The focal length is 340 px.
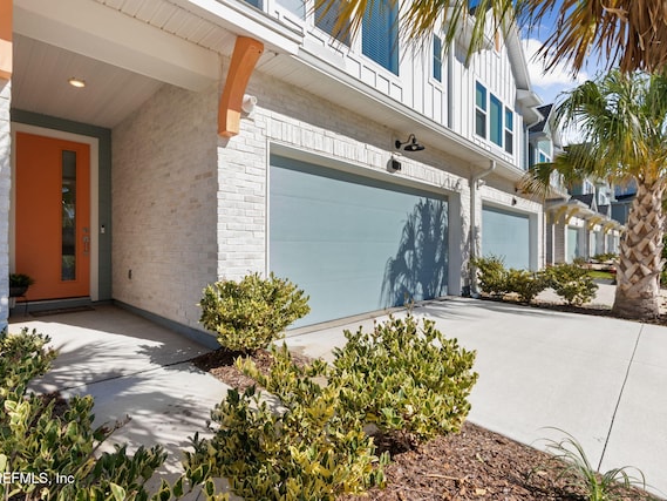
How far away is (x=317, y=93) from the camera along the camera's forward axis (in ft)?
17.5

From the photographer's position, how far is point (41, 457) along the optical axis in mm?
1232

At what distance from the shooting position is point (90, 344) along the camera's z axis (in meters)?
4.36

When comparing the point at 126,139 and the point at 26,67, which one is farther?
the point at 126,139

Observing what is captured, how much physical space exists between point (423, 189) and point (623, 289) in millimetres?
4451

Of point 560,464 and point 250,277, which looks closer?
point 560,464

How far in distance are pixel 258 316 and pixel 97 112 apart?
5.55 metres

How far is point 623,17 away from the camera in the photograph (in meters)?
2.09

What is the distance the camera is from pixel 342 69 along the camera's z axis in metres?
5.20

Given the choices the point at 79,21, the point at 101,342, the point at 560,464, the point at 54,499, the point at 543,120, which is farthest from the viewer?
the point at 543,120

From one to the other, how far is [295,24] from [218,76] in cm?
132

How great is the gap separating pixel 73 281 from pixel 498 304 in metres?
9.31

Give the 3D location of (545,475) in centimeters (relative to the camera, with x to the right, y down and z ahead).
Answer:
(130, 138, 214)

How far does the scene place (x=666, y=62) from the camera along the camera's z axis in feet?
7.57

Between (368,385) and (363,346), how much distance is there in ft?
1.82

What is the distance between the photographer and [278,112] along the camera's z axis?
4.86 meters

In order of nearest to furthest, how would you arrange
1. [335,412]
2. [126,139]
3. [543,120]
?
[335,412]
[126,139]
[543,120]

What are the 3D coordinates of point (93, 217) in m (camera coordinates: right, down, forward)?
(-4.98, -0.68, 6.82)

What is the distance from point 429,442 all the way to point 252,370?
134cm

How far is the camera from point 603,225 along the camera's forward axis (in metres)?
27.8

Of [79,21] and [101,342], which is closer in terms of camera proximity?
[79,21]

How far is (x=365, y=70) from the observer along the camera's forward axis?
578 centimetres

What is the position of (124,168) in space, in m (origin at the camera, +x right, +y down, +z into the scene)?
(-4.12, -1.62, 6.53)
